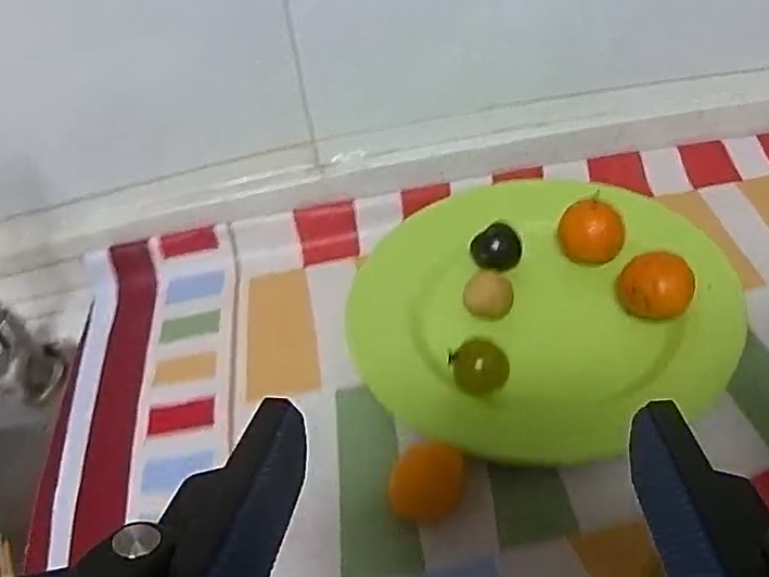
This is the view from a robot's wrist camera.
Prompt: Spin the picture a full turn in its own plane. Which side of the small orange near (658, 282) is the curved faucet near (31, 370) on then, right or left?
Response: Left.

Prompt: After a horizontal mirror of the image, is the curved faucet near (31, 370) found to the right or left of the small orange near (658, 282)?
Response: Right.

